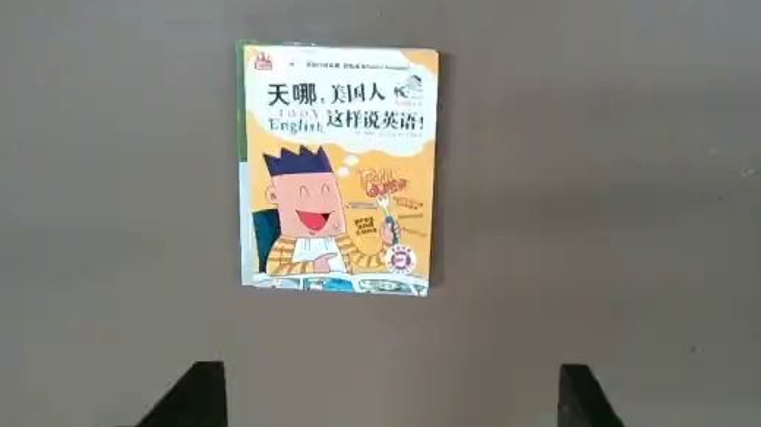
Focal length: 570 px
Q: How far should the hand move laterally to line up with the illustrated book at pixel <340, 180>?
A: left by 0.079 m B: right by 0.079 m
A: A
Q: Along the approach vector, what's the offset from the TCP to the illustrated book at pixel <340, 180>?
A: 0.228 m B: 0.383 m
A: B
